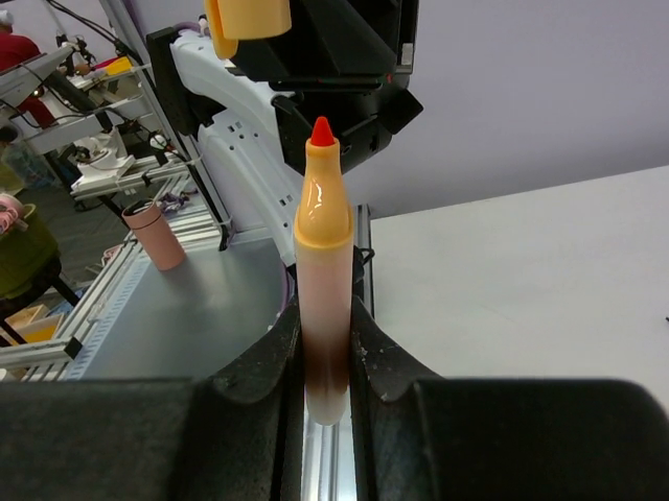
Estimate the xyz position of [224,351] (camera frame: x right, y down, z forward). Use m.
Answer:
(-0.162, 0.149, 0.609)

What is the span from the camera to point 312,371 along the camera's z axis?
0.389ft

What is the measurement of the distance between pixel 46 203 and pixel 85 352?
3.895 m

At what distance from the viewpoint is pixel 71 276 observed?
2559 mm

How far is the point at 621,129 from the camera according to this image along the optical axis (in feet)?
2.316

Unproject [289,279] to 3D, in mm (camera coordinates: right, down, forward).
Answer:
(-75, 48, 701)

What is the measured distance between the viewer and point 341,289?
0.101 metres

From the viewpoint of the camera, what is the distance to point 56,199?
3791 millimetres

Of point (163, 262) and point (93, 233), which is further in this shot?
point (93, 233)

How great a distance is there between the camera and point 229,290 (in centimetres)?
71.9

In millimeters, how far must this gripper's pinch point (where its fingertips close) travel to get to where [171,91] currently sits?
382

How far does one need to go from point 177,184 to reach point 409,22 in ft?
3.587

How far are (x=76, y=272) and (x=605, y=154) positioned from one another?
9.273 feet

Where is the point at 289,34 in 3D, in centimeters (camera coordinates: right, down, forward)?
(-1.6, -8.1, 15.2)

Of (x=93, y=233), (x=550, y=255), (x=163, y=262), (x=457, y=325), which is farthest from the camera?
(x=93, y=233)

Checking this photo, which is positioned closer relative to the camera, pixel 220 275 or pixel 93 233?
pixel 220 275

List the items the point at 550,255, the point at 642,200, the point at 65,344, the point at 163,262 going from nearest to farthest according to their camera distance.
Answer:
the point at 550,255, the point at 642,200, the point at 65,344, the point at 163,262

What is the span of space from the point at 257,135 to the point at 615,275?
19.48 inches

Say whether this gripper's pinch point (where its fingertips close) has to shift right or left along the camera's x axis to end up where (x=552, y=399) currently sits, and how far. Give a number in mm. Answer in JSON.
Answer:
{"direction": "right", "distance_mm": 20}

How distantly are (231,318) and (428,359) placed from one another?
32.2 cm

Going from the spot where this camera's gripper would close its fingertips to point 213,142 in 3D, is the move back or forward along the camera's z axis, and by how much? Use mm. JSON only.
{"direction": "forward", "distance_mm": 320}

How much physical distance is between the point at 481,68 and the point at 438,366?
478 millimetres

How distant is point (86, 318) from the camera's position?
0.760 m

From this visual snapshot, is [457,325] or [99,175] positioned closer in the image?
[457,325]

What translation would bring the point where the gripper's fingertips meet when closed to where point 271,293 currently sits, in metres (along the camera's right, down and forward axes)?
(-0.101, 0.050, 0.537)

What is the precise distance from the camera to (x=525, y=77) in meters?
0.661

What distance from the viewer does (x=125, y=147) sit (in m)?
1.327
